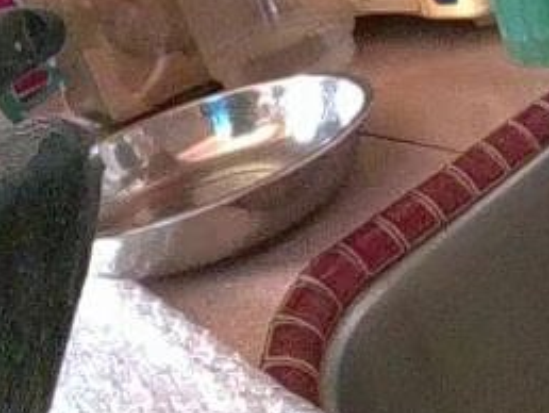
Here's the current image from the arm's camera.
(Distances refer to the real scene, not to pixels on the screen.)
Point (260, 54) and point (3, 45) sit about eight inches from each other.
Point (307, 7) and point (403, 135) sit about five inches from each other.
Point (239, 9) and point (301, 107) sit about five inches from each other.
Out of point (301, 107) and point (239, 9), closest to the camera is point (301, 107).
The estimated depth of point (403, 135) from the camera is fifteen inches.
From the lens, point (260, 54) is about twenty inches away.
